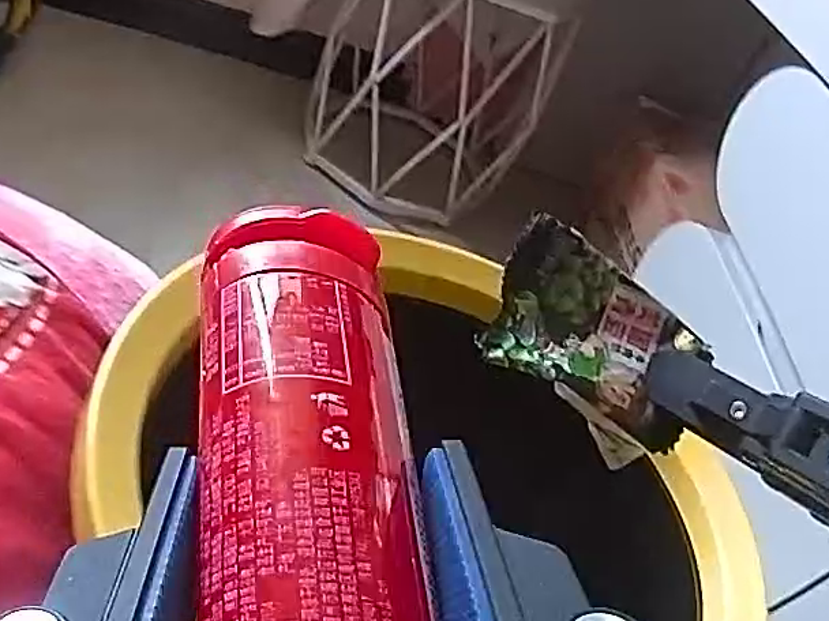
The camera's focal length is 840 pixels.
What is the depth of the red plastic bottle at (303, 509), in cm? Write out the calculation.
Actual span ≈ 2.9 cm
Opposite edges: (198, 510), (419, 508)
Span in pixels = sqrt((419 - 198)^2 + (510 - 508)^2) = 221 px
Depth = focal length * actual span / span in pixels = 840 * 2.9 / 221 = 11.0 cm
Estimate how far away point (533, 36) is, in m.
1.135
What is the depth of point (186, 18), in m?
1.480
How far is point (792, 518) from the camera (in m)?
0.541
